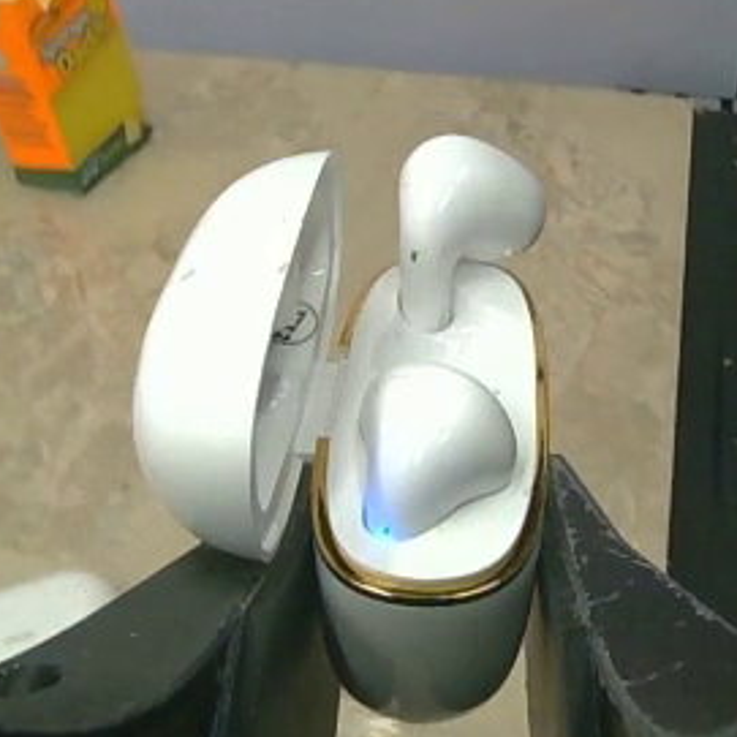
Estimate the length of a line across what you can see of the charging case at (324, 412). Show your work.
Real size: about 4.2 cm
Edges: (159, 301), (538, 556)
Size in pixels = sqrt((538 - 159)^2 + (556 - 301)^2) = 457 px
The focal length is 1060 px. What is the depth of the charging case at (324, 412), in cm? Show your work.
Distance = focal length * real size / size in pixels = 1060 * 4.2 / 457 = 9.7 cm
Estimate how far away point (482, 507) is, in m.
0.10
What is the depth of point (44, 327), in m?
0.52
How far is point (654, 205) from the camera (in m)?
0.60
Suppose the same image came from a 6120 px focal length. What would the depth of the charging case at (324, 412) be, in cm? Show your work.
Distance = focal length * real size / size in pixels = 6120 * 4.2 / 457 = 56.2 cm
